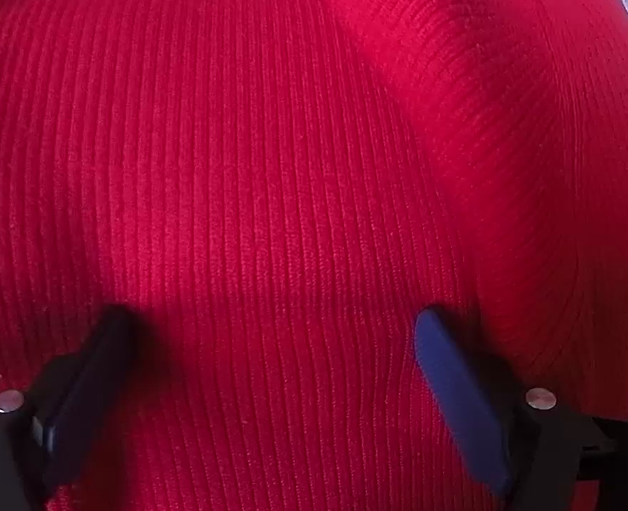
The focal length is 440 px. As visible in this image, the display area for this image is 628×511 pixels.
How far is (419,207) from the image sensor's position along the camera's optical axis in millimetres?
116

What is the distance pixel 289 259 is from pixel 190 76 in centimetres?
5.5

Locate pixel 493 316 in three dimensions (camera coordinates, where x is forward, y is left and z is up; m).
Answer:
(0.114, -0.050, -0.018)

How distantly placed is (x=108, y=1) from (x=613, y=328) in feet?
0.635

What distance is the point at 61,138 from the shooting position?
0.094 metres

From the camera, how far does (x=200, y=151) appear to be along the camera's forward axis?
104 mm

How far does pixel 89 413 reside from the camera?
7.9 centimetres

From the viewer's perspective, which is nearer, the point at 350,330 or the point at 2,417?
the point at 2,417

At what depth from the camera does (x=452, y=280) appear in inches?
4.52

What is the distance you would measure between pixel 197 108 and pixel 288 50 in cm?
3.3

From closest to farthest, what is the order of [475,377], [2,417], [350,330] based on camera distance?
[2,417] → [475,377] → [350,330]

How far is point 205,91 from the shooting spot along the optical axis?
4.21 inches

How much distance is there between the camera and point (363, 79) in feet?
0.391

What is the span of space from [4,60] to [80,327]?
7.7cm

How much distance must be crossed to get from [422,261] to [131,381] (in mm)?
80

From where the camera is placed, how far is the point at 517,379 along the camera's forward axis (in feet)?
0.280

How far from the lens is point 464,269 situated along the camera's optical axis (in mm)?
116

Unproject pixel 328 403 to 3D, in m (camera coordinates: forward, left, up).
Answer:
(0.104, -0.004, -0.037)

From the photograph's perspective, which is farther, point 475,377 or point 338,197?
point 338,197

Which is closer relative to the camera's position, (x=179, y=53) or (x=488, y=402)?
(x=488, y=402)

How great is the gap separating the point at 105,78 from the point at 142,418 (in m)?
0.088

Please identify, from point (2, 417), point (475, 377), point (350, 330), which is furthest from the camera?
point (350, 330)

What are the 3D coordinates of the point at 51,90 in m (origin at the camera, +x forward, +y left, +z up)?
(0.094, 0.069, 0.042)
